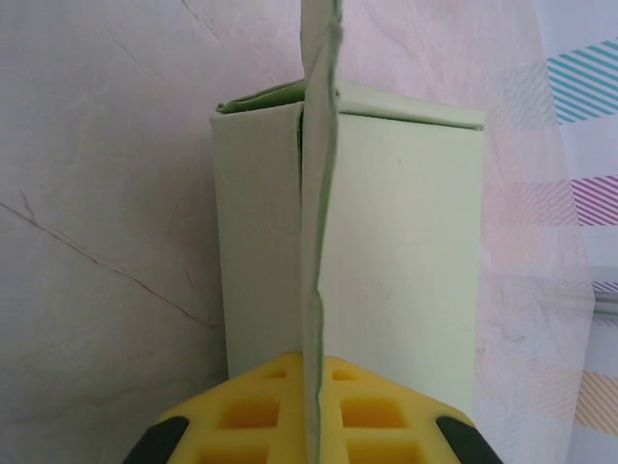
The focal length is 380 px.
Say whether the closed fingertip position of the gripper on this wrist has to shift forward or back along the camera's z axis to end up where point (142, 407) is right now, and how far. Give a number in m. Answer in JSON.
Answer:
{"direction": "forward", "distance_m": 0.017}

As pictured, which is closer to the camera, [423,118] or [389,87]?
[423,118]

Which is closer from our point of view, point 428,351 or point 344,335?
point 344,335

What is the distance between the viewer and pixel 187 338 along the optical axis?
12.0 cm

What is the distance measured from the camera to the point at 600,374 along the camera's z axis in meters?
0.57

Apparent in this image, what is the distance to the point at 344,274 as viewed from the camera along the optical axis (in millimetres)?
100

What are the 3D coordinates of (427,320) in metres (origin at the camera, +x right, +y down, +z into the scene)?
(0.043, 0.031, 0.134)

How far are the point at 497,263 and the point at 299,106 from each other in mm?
279

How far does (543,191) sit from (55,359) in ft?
1.44

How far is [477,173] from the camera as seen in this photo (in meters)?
0.15

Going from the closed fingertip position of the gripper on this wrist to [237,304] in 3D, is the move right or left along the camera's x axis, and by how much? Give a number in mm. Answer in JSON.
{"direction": "left", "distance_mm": 21}

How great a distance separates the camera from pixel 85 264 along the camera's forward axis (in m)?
0.10

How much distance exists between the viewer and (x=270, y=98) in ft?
0.30

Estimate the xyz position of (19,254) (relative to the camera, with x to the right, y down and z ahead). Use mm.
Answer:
(-68, 5, 90)

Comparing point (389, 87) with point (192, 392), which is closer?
point (192, 392)

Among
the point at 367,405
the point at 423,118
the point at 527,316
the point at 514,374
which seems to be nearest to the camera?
the point at 367,405

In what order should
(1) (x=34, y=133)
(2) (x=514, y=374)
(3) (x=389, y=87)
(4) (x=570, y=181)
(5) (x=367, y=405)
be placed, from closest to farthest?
(5) (x=367, y=405)
(1) (x=34, y=133)
(3) (x=389, y=87)
(2) (x=514, y=374)
(4) (x=570, y=181)

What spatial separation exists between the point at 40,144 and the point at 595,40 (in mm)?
513

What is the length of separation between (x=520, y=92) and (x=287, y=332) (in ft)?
1.17

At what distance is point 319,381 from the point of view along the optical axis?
2.89 inches

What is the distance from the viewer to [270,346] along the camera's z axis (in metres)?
0.10

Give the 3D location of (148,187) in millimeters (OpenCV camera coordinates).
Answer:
(-46, -14, 112)

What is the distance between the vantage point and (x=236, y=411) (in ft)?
0.23

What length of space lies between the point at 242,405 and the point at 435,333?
0.299 feet

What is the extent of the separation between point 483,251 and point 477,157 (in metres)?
0.16

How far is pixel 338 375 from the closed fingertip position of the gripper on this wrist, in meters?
0.01

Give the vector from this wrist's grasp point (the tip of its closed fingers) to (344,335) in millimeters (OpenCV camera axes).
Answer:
(9, -7, 10)
